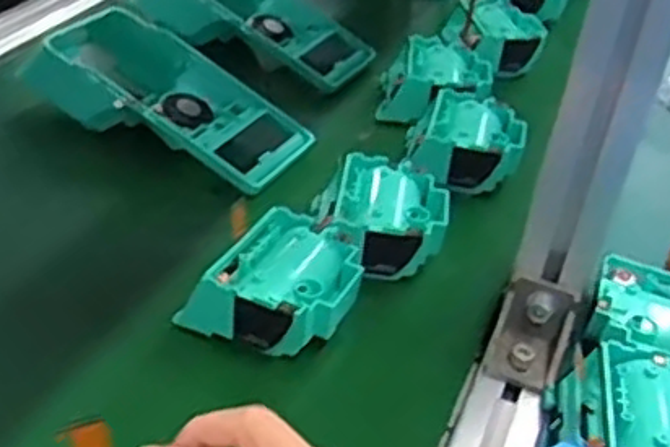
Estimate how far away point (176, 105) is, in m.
0.574
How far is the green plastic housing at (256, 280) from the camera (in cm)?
46.6
